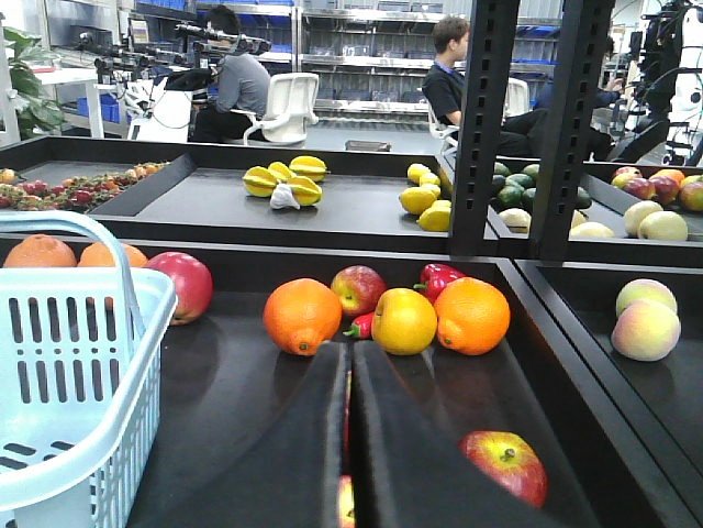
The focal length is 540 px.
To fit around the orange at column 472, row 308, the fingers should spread 94 millimeters.
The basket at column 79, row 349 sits 534 millimeters from the camera.
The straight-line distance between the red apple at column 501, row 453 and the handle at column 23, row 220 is 377 millimeters.
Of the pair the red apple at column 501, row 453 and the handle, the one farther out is the red apple.
